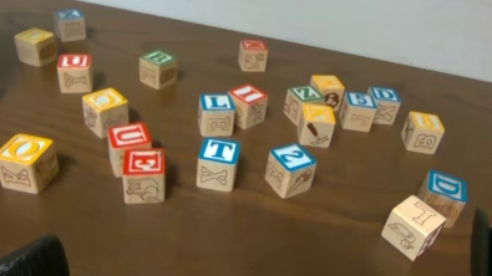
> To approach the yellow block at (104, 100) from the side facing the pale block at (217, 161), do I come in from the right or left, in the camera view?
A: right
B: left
A
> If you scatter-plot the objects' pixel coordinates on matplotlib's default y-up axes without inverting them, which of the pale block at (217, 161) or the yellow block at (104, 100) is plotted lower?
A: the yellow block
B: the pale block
A
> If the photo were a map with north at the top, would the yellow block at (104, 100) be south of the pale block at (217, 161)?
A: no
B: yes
A
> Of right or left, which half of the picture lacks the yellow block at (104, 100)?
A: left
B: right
B
